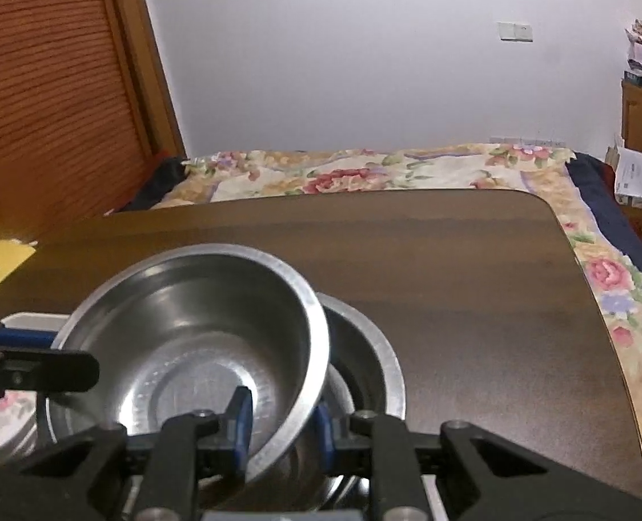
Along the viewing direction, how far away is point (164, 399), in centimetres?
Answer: It's about 17.7 cm away.
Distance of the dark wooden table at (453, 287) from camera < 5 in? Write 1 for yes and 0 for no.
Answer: 0
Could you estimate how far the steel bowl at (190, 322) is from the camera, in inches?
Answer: 7.7 in, roughly.
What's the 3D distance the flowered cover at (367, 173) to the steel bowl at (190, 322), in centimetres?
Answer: ~118.7 cm
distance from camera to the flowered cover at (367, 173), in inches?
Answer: Its depth is about 52.0 in.
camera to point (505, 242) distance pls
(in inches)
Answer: It's about 13.5 in away.
